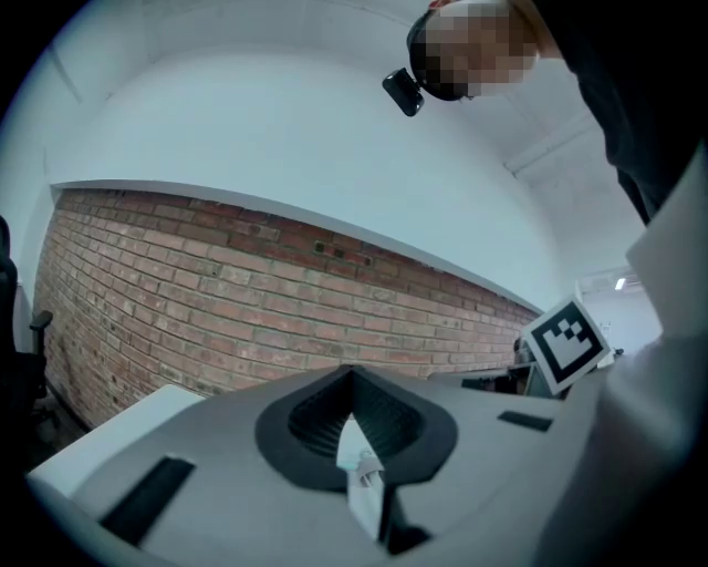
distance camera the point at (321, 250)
60.5cm
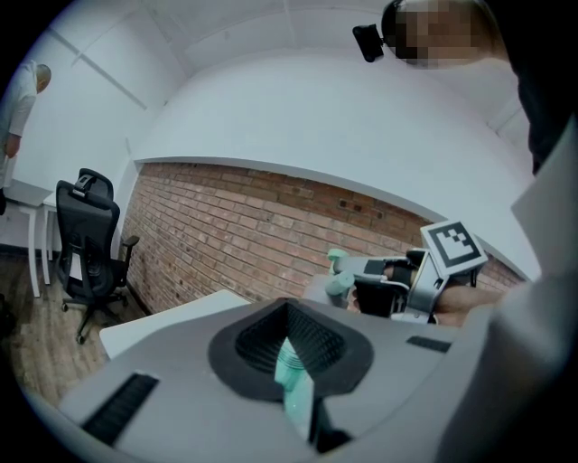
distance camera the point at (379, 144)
50.0cm
